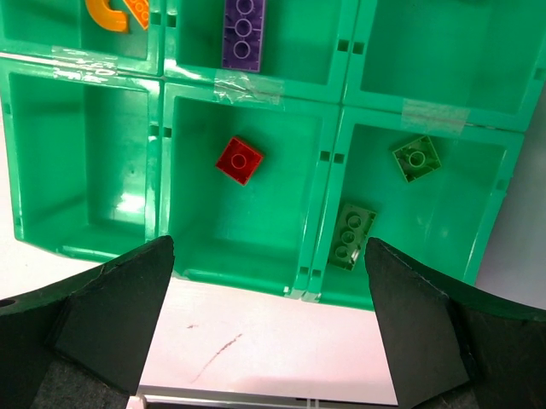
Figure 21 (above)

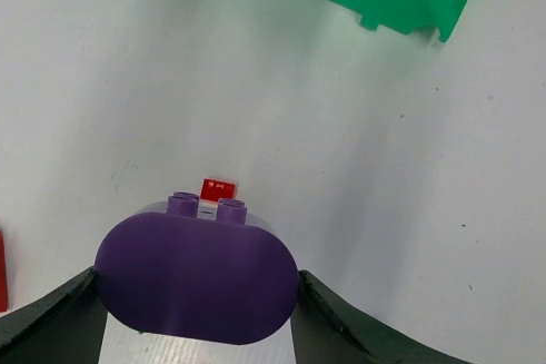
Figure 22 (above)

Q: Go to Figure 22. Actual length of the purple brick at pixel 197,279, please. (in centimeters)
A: 6.2
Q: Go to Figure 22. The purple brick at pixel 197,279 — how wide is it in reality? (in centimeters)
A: 3.8
